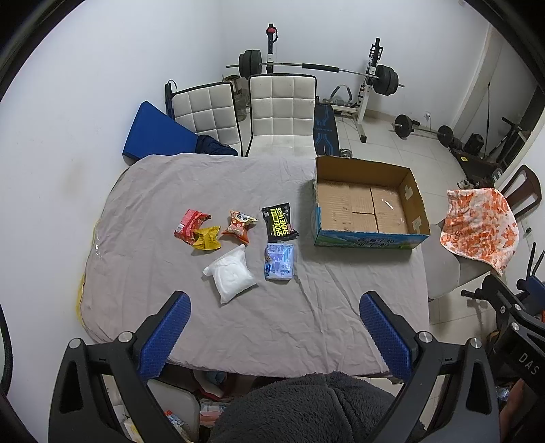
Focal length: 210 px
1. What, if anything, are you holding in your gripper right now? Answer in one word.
Nothing
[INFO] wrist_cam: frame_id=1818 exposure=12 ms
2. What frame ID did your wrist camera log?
Frame ID 1818
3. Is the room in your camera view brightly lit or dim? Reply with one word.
Bright
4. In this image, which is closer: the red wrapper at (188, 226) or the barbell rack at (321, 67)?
red wrapper
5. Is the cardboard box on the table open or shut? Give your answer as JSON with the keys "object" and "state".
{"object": "cardboard box", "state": "open"}
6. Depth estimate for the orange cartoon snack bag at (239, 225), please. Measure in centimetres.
58.4
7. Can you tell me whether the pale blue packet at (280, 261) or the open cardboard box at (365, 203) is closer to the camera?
pale blue packet
